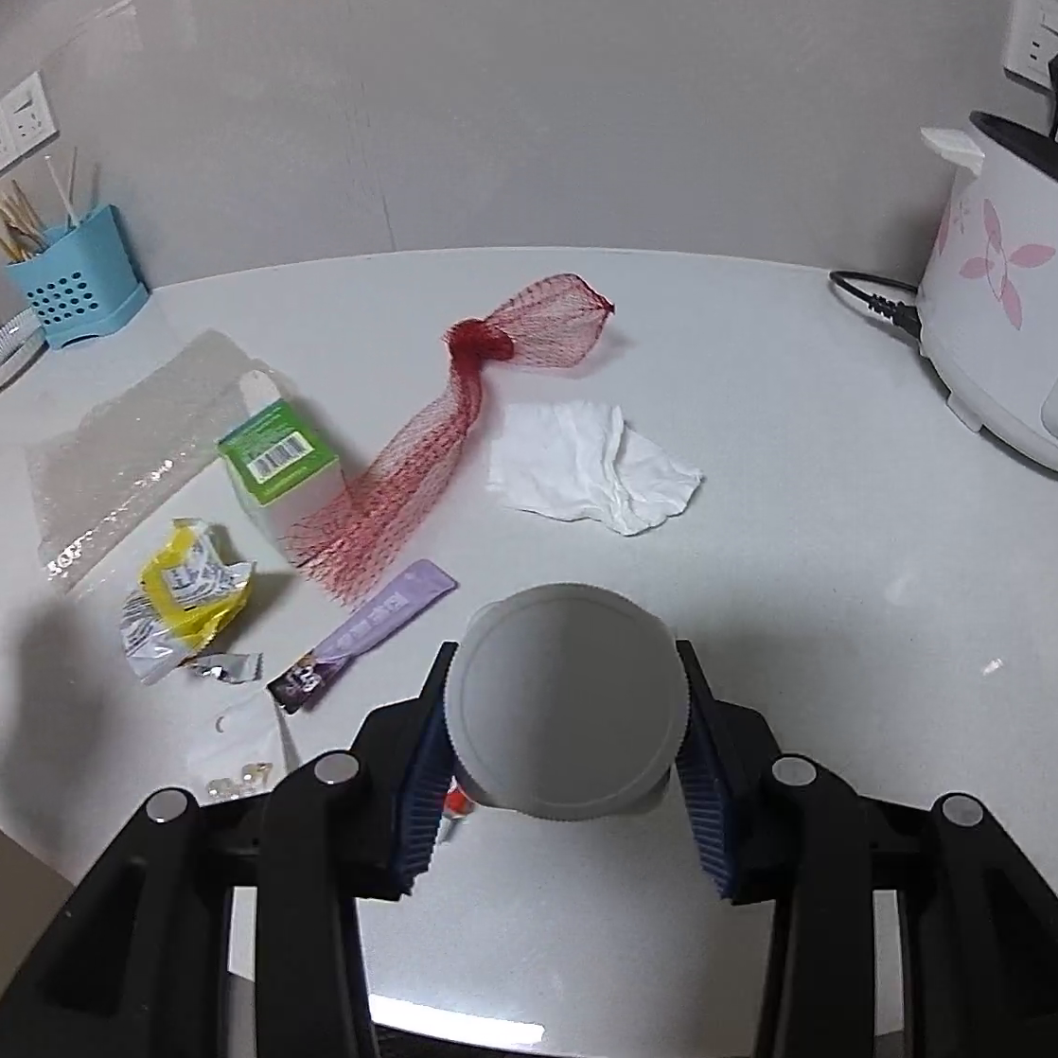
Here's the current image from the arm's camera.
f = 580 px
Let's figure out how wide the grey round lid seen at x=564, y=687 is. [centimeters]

About 4 centimeters

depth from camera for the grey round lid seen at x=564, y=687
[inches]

About 3 inches

